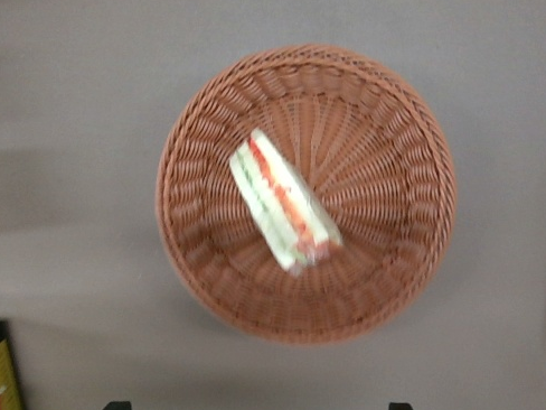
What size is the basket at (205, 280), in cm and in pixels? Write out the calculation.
Physical size ≈ 29.1 cm
Edge pixels: (200, 301), (412, 89)
Size in pixels = √((412 − 200)² + (301 − 89)²) = 300 px
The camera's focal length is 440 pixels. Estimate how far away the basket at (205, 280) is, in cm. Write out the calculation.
Depth = focal length × physical size / size in pixels = 440 × 29.1 / 300 = 42.7 cm
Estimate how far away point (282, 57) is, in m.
0.384
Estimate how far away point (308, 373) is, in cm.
54.0
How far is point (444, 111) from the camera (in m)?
0.449
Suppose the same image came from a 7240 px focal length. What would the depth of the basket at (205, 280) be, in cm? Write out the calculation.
Depth = focal length × physical size / size in pixels = 7240 × 29.1 / 300 = 702.3 cm
